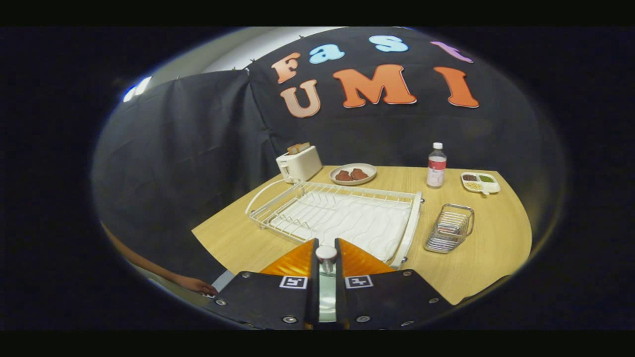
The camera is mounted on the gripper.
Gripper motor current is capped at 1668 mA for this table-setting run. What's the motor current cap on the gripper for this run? 1668 mA
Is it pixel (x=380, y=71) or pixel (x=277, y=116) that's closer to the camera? Pixel (x=380, y=71) is nearer.
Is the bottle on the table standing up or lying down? Standing upright
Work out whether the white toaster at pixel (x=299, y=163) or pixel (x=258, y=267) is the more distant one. The white toaster at pixel (x=299, y=163) is deeper.
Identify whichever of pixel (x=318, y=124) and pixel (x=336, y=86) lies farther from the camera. Pixel (x=318, y=124), I'd say.
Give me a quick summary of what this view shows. A fisheye gripper view of a table with a toaster, a plate of food, a dish rack, a bottle, a wire basket and a small divided dish, with big letters on the curtain behind.
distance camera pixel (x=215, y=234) Looks like 49.9cm.
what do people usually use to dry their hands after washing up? A towel
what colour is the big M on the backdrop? Orange
